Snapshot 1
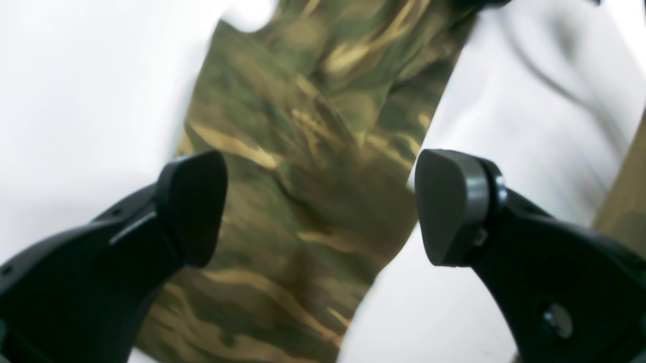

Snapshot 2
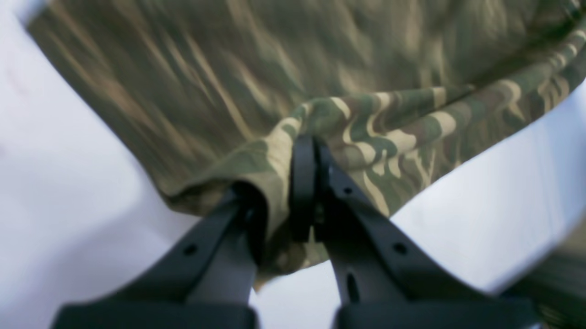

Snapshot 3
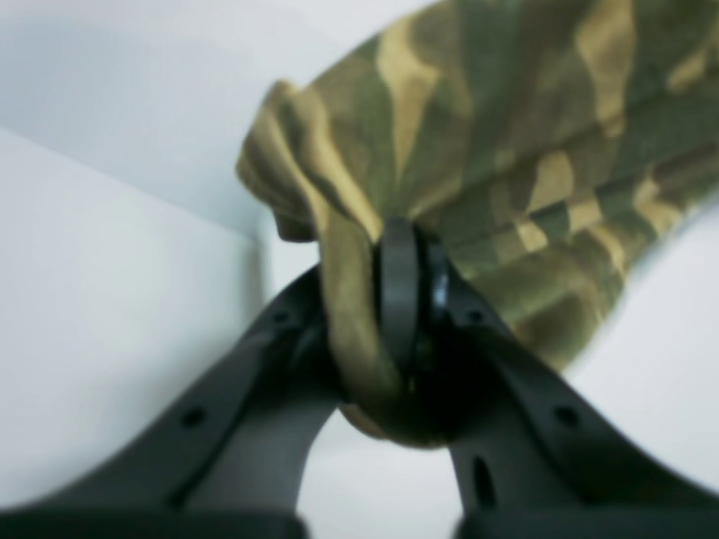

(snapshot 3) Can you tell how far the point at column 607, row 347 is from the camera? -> 33.5 cm
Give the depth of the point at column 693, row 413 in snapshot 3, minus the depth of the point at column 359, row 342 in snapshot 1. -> 7.7 cm
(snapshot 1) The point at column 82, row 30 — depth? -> 19.6 cm
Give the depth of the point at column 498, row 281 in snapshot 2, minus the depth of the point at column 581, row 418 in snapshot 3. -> 19.8 cm
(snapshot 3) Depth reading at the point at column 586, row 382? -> 33.7 cm
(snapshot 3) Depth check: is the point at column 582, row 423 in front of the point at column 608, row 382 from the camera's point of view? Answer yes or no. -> Yes
